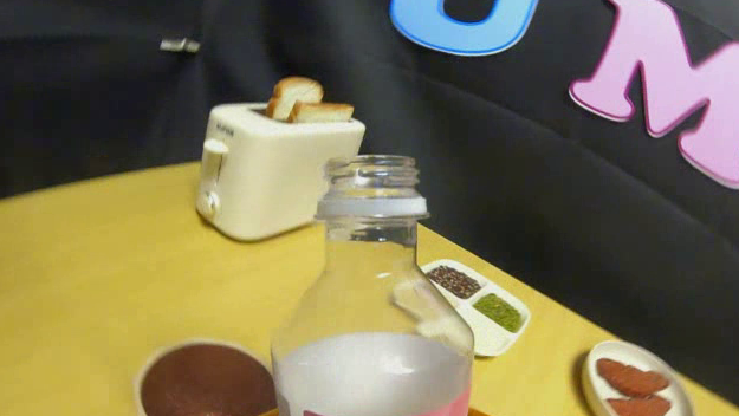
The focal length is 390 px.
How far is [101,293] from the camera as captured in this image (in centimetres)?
34.8

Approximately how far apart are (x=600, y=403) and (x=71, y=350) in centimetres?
50.8

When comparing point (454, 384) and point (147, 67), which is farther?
point (147, 67)

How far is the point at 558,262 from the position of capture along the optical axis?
63.4 centimetres

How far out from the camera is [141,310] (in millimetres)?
337

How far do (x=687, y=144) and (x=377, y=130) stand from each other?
593 millimetres

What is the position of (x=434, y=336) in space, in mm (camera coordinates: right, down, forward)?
(17, 39, 96)

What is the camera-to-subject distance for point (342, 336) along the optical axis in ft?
0.306

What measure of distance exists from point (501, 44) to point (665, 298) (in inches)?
23.52

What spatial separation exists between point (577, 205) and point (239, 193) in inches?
21.03

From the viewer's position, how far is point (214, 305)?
14.53 inches

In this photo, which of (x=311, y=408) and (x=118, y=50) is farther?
(x=118, y=50)

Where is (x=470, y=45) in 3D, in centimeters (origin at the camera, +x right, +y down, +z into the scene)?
(18.1, -35.4, 65.0)

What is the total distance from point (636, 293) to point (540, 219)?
0.787 feet

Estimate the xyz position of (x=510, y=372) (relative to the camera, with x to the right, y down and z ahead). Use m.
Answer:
(0.139, 0.182, 0.329)

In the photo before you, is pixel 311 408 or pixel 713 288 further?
pixel 713 288

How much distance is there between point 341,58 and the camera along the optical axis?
0.796 metres

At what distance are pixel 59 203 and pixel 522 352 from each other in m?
0.753

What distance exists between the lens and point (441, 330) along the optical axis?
9.8cm

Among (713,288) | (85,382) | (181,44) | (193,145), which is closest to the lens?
(85,382)

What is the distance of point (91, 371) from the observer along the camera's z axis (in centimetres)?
24.3

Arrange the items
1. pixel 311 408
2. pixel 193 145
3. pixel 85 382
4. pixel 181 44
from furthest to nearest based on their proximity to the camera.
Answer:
pixel 193 145, pixel 181 44, pixel 85 382, pixel 311 408

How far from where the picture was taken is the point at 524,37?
0.591 metres
